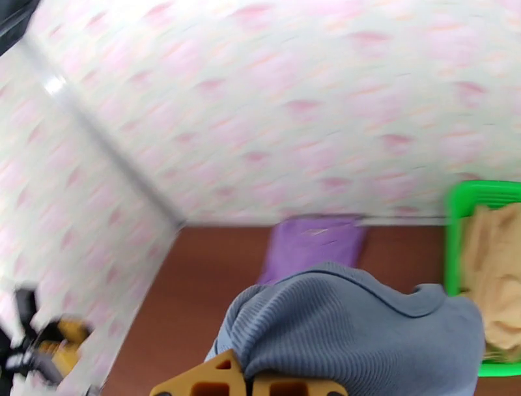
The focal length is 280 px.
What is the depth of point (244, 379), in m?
0.069
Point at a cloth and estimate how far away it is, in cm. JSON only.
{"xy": [328, 322], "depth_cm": 8.6}
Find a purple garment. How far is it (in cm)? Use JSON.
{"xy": [305, 242], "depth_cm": 61.8}
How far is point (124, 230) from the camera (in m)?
0.845
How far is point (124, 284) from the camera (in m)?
0.837
